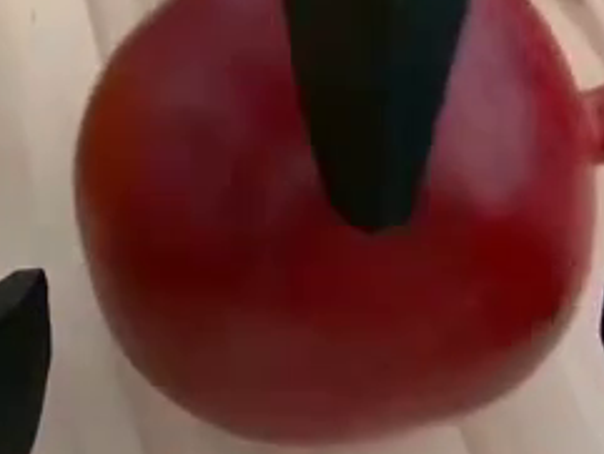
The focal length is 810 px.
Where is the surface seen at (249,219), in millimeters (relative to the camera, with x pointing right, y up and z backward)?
(-6, 1, -96)

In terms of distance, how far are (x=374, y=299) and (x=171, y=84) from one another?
0.119 ft

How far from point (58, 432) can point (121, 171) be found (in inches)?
2.90

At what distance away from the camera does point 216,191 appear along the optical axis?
0.097 meters

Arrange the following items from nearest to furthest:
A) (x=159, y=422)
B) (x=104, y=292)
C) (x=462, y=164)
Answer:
(x=462, y=164), (x=104, y=292), (x=159, y=422)

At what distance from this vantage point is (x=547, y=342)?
0.115m

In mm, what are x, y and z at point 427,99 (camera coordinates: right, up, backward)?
(12, 12, -75)

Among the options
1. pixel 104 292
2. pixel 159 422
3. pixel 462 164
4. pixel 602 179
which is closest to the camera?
pixel 462 164

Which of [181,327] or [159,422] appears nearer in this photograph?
[181,327]

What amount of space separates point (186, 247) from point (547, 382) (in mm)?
92

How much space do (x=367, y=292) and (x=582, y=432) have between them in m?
0.082

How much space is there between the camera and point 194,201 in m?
0.098

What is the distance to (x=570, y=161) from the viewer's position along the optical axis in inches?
4.07

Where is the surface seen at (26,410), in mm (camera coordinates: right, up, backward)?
(-32, -21, -96)

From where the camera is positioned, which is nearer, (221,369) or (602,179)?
(221,369)

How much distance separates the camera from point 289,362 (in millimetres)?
105

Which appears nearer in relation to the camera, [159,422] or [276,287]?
[276,287]

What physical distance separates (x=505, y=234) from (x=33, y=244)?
0.110 meters

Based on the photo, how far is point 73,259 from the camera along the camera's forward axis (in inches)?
6.73

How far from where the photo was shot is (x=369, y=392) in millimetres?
109

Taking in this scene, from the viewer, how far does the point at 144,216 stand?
10.3 centimetres

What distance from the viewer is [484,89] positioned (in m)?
0.095
